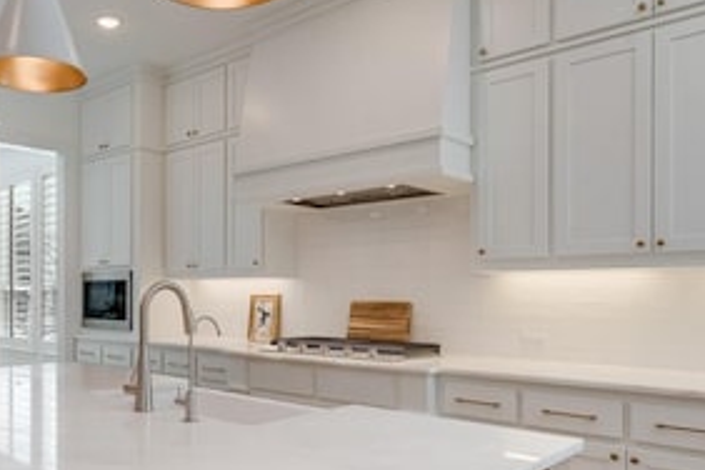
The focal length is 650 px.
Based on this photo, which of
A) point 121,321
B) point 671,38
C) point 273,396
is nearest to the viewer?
point 671,38

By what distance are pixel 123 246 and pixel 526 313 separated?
2786 millimetres

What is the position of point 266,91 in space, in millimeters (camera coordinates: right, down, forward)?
(-551, -843, 3968)

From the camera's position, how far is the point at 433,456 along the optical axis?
1.40 metres

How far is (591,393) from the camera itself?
2.83 m

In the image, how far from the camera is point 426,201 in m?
3.90

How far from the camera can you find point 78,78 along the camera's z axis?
6.59 feet

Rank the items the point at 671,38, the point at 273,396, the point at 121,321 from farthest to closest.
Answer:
the point at 121,321 > the point at 273,396 > the point at 671,38

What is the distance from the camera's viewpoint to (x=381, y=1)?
11.9 ft

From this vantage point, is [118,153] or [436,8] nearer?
[436,8]

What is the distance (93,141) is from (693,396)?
4170 mm

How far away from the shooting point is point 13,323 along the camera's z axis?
5558mm

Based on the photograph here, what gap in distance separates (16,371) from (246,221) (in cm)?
208

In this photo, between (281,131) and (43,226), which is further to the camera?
(43,226)

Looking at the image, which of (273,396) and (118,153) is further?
(118,153)

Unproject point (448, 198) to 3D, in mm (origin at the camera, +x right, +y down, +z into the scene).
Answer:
(465, -176, 3821)

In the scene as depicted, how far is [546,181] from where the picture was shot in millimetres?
3296

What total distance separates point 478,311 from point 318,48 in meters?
1.68

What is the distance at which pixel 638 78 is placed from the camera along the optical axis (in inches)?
123

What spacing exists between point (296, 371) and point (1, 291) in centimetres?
376

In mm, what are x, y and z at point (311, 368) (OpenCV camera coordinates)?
(-249, 739, 3555)

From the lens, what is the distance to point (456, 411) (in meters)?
3.13

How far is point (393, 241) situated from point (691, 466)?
6.08 feet
